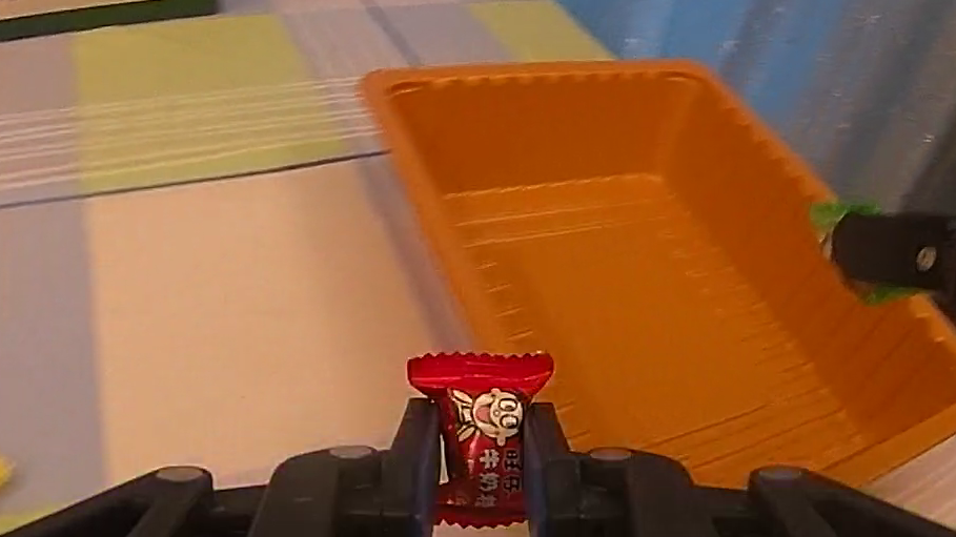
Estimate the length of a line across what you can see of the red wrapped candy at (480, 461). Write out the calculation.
Real size: about 3.4 cm
Endpoints: (480, 353), (480, 527)
Size in the image = 527 - 353 = 174 px
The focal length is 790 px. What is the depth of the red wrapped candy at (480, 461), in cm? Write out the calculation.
Distance = focal length * real size / size in the image = 790 * 3.4 / 174 = 15.4 cm
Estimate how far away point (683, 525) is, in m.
0.082
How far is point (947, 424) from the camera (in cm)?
27.3
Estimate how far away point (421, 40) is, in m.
0.546
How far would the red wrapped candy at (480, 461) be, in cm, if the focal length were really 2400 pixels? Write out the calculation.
Distance = focal length * real size / size in the image = 2400 * 3.4 / 174 = 46.9 cm
